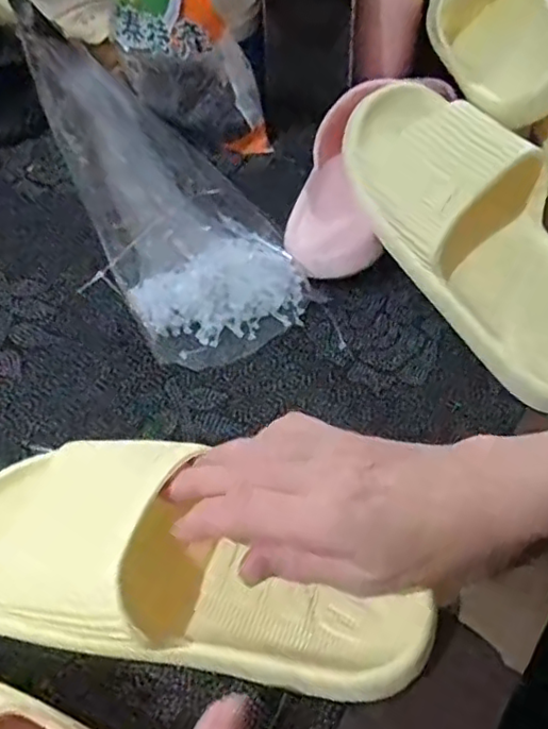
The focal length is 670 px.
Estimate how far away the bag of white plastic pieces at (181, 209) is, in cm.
54.3
